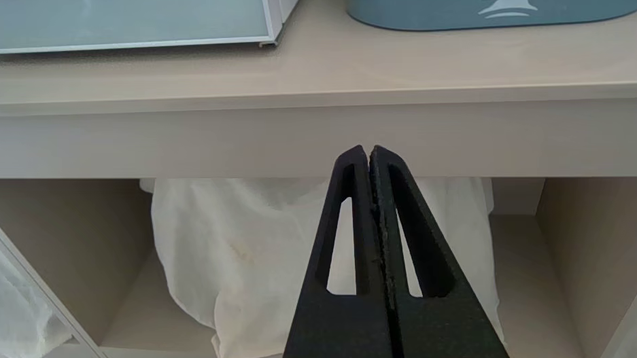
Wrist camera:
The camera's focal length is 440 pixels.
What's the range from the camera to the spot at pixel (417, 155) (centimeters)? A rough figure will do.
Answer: 42cm
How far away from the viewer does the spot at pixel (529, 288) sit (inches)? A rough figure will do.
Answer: 30in
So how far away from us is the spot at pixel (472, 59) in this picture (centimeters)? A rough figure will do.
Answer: 40cm
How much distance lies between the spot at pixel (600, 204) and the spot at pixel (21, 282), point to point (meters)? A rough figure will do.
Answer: 0.97m
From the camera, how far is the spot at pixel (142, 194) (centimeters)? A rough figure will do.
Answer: 91cm
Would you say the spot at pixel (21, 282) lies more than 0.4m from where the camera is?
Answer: yes
